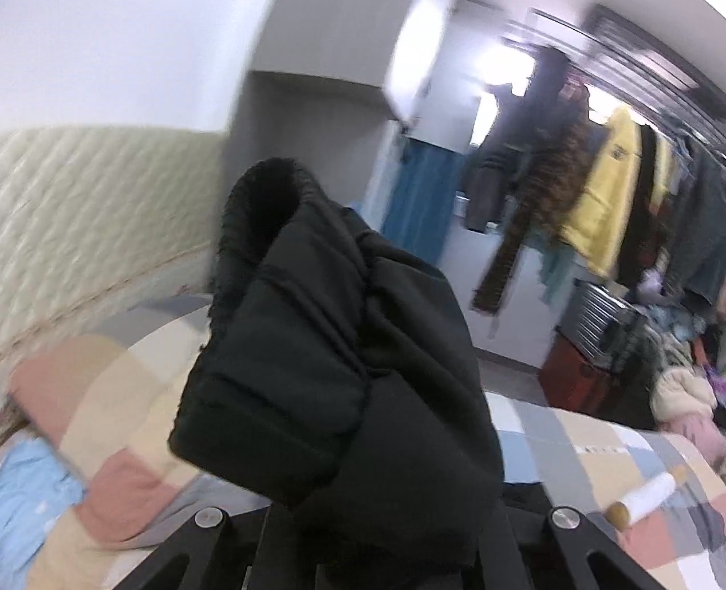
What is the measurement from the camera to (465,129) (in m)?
1.854

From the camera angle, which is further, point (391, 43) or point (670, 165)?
point (670, 165)

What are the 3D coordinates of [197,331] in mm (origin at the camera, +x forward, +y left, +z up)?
(719, 369, -75)

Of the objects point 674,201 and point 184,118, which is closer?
point 184,118

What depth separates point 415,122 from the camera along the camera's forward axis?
187.9 centimetres

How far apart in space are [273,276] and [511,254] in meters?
1.463

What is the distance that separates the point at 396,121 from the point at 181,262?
39.12 inches

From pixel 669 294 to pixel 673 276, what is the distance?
93mm

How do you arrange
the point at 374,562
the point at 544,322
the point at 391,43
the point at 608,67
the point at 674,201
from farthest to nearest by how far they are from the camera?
1. the point at 544,322
2. the point at 608,67
3. the point at 674,201
4. the point at 391,43
5. the point at 374,562

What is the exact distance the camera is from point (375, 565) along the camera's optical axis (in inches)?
2.71

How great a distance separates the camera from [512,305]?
7.488 feet

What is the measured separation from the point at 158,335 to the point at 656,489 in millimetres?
1230

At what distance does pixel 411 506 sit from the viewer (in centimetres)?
6.4

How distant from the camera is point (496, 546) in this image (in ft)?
0.186

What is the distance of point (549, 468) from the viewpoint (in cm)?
68.0

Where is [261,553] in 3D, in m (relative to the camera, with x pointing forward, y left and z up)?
(0.058, 0.023, -0.054)

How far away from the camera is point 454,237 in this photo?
7.240 feet
